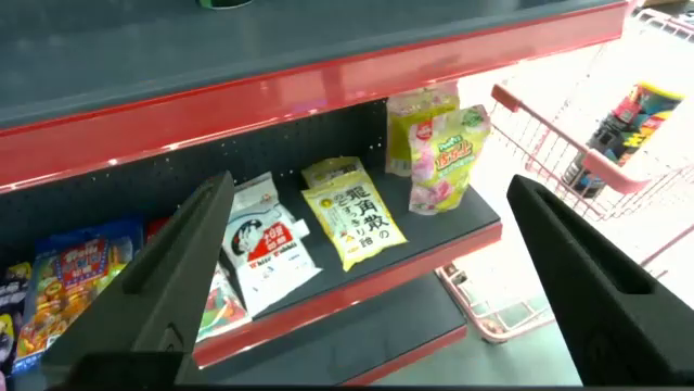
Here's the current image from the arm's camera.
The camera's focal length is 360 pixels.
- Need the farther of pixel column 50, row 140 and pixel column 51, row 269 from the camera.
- pixel column 51, row 269
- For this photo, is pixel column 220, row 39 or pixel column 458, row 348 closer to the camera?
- pixel column 220, row 39
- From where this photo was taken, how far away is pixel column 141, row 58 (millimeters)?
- 296 mm
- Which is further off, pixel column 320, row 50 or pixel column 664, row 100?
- pixel column 664, row 100
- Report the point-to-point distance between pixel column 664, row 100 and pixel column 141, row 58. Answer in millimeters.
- 640 mm
